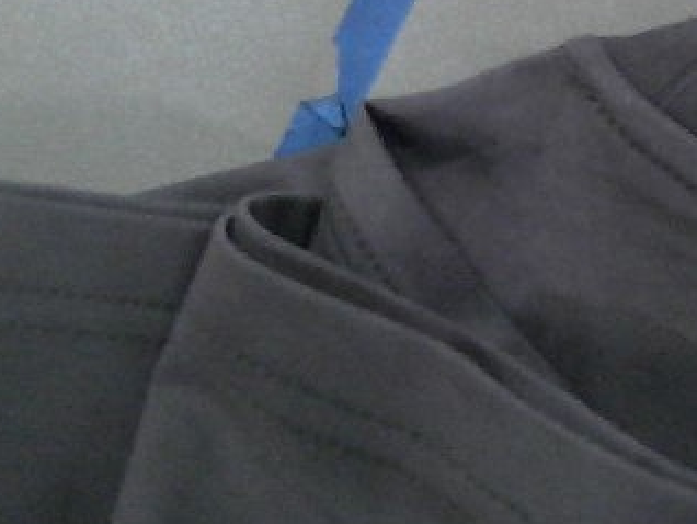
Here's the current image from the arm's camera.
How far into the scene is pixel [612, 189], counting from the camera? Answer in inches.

That's 6.2 in.

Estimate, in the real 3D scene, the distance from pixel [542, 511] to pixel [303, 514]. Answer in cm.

I get 3.6 cm.

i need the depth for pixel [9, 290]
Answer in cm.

Maybe 17.0 cm.

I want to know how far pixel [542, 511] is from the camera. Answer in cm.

Close to 14.3 cm.

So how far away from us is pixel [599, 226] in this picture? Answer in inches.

Depth: 6.2 in.

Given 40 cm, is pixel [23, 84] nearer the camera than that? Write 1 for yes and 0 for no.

1

